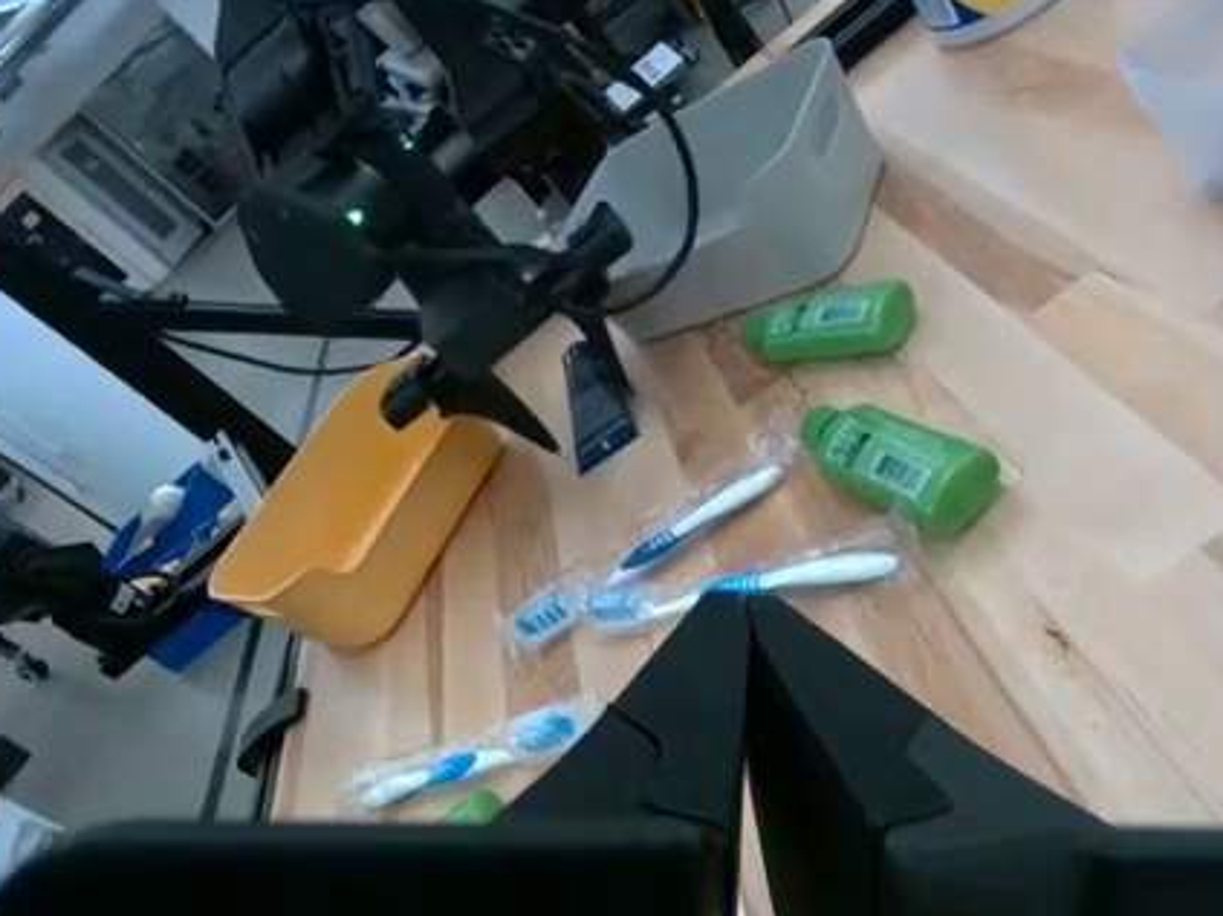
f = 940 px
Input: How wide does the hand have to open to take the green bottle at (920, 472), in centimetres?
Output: 3.7 centimetres
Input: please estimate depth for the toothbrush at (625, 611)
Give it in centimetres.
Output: 44.9 centimetres
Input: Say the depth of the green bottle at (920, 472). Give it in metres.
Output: 0.361 metres
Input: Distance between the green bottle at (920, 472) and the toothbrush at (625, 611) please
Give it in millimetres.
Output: 160 millimetres
